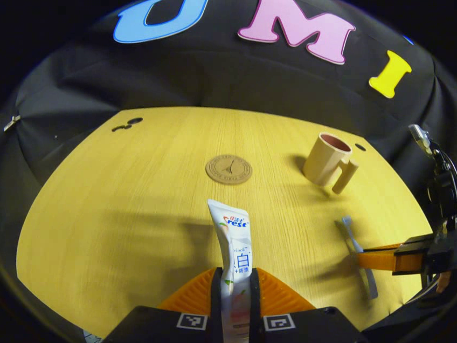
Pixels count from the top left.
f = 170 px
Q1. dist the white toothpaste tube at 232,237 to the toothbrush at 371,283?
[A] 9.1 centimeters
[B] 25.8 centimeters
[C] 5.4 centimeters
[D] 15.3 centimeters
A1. [B] 25.8 centimeters

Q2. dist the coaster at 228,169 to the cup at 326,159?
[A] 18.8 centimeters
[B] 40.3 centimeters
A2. [A] 18.8 centimeters

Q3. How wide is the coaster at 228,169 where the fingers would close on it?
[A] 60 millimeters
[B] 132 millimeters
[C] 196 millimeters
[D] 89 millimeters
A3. [D] 89 millimeters

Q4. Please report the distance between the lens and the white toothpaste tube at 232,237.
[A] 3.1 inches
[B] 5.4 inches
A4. [B] 5.4 inches

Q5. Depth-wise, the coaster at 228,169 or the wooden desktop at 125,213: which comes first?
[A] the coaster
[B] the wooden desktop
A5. [B] the wooden desktop

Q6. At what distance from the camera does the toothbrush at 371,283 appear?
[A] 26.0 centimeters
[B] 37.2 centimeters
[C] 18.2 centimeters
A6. [C] 18.2 centimeters

